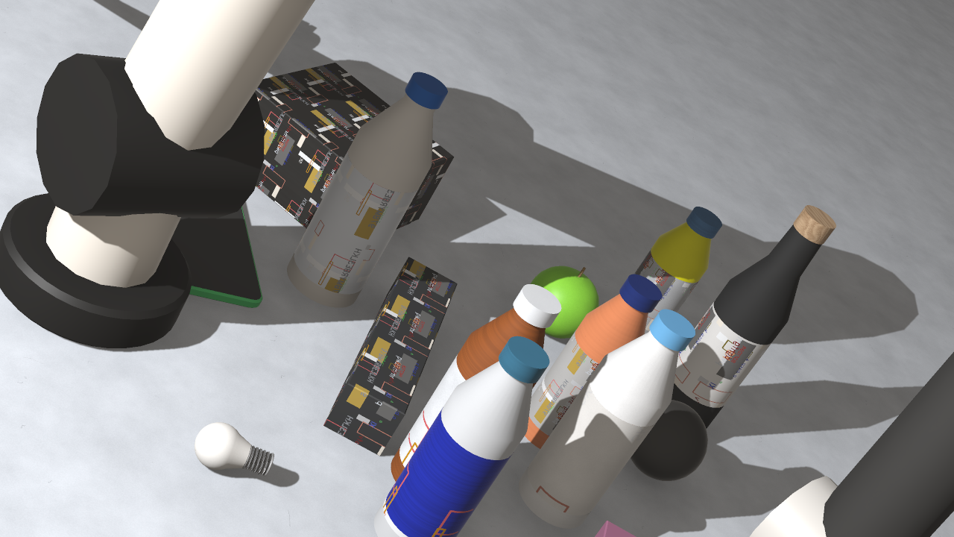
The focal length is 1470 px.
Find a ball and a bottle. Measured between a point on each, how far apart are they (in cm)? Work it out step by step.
Ball: at (673, 444), depth ≈ 117.9 cm
Bottle: at (367, 197), depth ≈ 113.6 cm
Gap in the image plane ≈ 31.1 cm
Depth gap = 117.9 − 113.6 = 4.3 cm
Distance = √(gap in the image plane² + depth gap²) = √(31.1² + 4.3²) = 31.4 cm
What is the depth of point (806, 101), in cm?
223.9
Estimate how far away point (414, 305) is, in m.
1.169
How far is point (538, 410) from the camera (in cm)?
116.9
